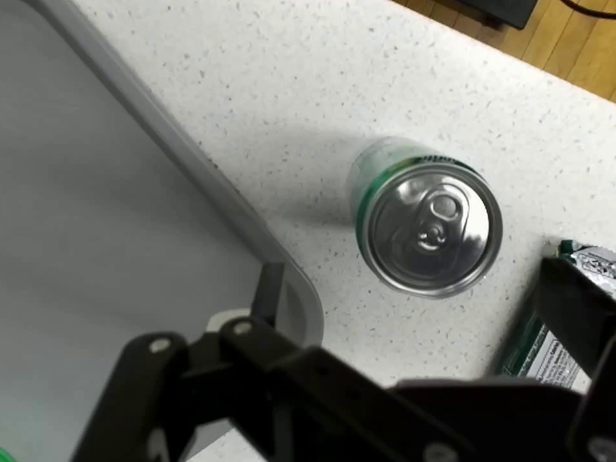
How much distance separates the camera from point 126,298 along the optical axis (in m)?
0.302

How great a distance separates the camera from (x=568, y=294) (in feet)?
0.455

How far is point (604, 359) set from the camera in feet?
0.292

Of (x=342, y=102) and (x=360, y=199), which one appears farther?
(x=342, y=102)

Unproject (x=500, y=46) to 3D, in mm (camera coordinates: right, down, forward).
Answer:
(437, -418, 1042)

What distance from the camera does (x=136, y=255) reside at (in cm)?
29.3

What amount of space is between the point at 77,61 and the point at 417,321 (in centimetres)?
25.2

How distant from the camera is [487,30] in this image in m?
1.034

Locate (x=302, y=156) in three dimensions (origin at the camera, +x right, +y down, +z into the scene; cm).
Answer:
(-0.3, -4.4, 27.4)

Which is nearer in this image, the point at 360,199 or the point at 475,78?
the point at 360,199

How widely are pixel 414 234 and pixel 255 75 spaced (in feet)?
0.460

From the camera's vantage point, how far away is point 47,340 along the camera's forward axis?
312mm

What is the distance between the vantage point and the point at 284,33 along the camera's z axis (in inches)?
10.01

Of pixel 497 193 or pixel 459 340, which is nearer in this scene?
pixel 497 193

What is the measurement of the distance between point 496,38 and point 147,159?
3.291 ft

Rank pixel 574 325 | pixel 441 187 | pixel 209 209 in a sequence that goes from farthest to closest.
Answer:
pixel 209 209 > pixel 441 187 > pixel 574 325

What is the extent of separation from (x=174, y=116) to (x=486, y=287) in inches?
8.51

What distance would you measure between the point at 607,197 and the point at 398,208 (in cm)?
17.6

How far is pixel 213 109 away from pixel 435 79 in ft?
0.412

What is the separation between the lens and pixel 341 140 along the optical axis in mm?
270

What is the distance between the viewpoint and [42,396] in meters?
0.324

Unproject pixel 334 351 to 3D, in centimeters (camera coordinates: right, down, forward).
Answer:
(1.8, 8.0, 31.0)

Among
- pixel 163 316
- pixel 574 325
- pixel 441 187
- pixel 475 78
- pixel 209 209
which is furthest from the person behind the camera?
pixel 163 316
